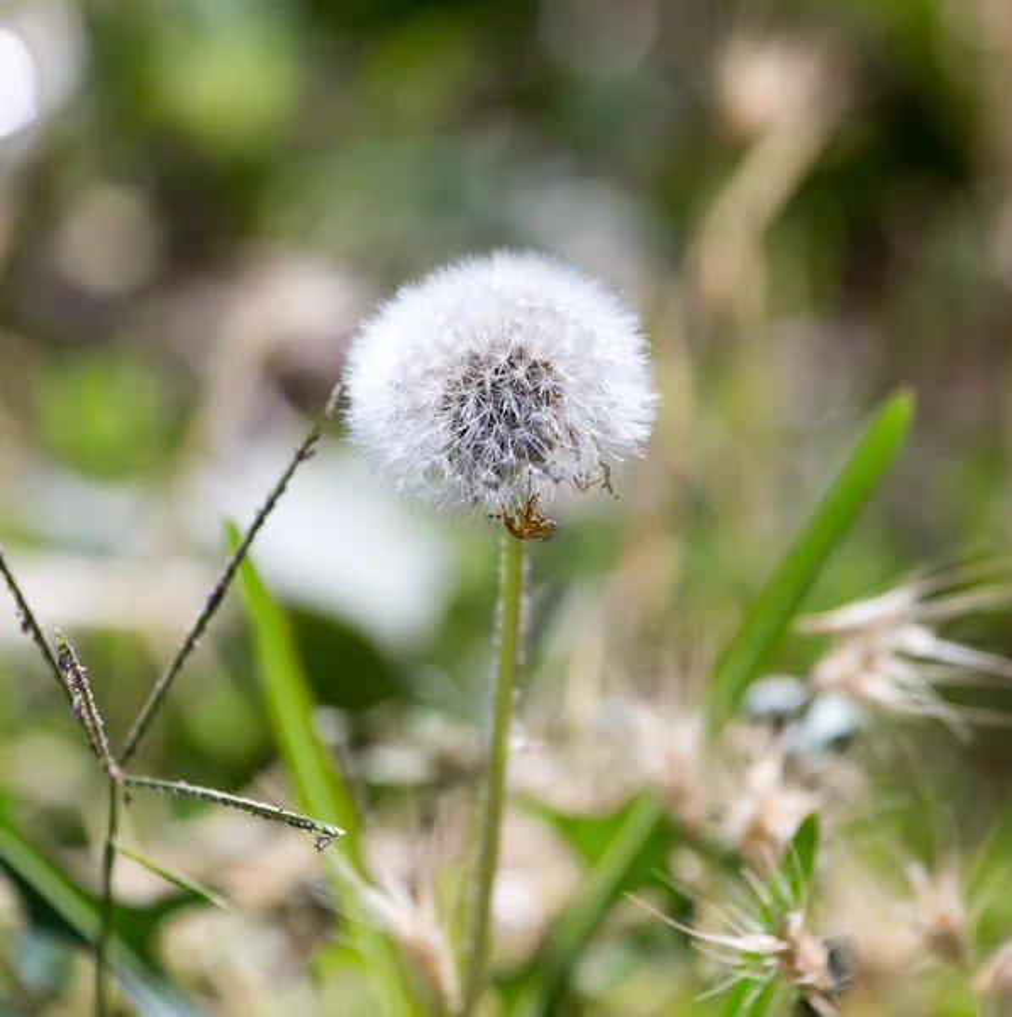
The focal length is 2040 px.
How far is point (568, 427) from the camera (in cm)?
25.8
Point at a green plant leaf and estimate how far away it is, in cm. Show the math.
Position in the image: (809, 555)
Opposite edges: (711, 721), (911, 395)
Apparent size = sqrt((911 - 711)^2 + (721 - 395)^2) = 382 px
Actual size: about 5.9 cm
Distance = focal length * actual size / apparent size = 2040 * 5.9 / 382 = 31.5 cm
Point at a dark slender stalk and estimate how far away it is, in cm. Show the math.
Position in the image: (224, 585)
Opposite edges: (119, 761), (336, 389)
Apparent size = sqrt((336 - 119)^2 + (761 - 389)^2) = 431 px
Actual size: about 5.5 cm
Distance = focal length * actual size / apparent size = 2040 * 5.5 / 431 = 26.0 cm
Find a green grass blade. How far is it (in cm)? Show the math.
Position in the image: (317, 775)
Opposite edges: (229, 527), (402, 1016)
Apparent size = sqrt((402 - 229)^2 + (1016 - 527)^2) = 519 px
Actual size: about 8.2 cm
Distance = focal length * actual size / apparent size = 2040 * 8.2 / 519 = 32.2 cm
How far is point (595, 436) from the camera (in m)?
0.26
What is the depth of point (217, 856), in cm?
37.8
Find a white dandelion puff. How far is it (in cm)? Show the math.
Position in the image: (500, 383)
Opposite edges: (351, 400), (650, 370)
Apparent size = sqrt((650 - 351)^2 + (400 - 370)^2) = 301 px
Actual size: about 3.8 cm
Distance = focal length * actual size / apparent size = 2040 * 3.8 / 301 = 25.8 cm
